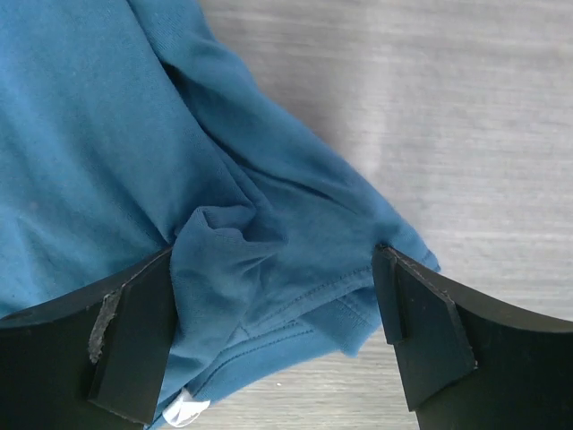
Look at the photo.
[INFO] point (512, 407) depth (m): 0.065
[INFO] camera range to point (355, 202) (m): 0.136
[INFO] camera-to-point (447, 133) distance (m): 0.155
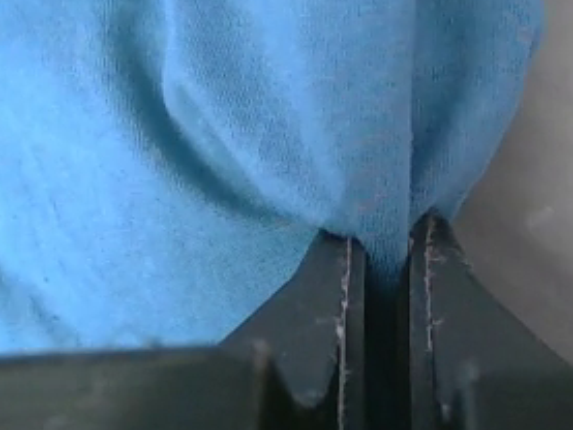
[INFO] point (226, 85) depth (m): 0.154
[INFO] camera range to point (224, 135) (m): 0.157
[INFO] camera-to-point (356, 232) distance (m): 0.124
